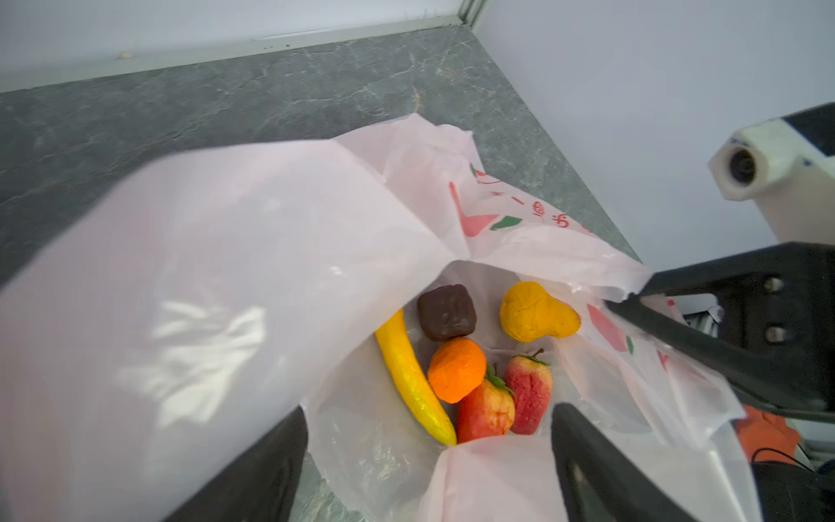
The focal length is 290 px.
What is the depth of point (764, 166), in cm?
15.6
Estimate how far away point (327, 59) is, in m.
0.405
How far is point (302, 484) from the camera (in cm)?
23.9
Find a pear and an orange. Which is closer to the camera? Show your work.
Pear: at (536, 316), depth ≈ 32.1 cm
Orange: at (456, 369), depth ≈ 27.3 cm
Comparison: 27.3 < 32.1
Closer: orange
